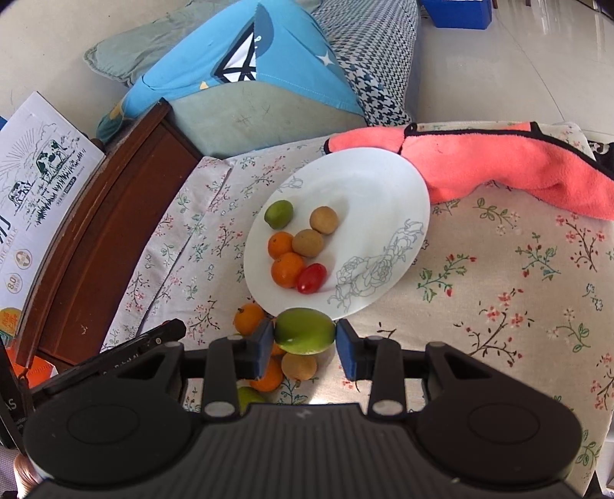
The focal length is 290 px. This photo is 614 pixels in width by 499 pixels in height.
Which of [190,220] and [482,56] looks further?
[482,56]

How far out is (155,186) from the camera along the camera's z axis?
440 millimetres

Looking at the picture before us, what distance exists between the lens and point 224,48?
301 mm

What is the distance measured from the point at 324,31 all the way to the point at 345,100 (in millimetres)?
477

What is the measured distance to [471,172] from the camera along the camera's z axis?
0.680 ft

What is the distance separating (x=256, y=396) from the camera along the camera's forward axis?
0.22m

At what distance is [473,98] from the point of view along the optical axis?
73.5 centimetres

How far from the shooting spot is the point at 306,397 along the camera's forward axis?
0.22 meters

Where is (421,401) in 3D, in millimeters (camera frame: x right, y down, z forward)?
(78, 95, 160)

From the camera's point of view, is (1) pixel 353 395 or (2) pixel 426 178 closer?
(1) pixel 353 395

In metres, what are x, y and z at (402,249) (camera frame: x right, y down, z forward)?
(0.080, -0.007, 0.222)

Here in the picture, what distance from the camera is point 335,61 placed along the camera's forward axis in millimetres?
324

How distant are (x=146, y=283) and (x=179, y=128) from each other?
303mm

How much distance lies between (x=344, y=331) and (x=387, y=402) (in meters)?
0.06

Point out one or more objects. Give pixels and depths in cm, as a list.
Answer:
- brown fruit (299, 367): 21.1 cm
- green fruit (304, 330): 13.2 cm

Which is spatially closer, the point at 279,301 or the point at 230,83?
the point at 279,301

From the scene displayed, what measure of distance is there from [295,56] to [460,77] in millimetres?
930

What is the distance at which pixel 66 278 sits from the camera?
311 millimetres
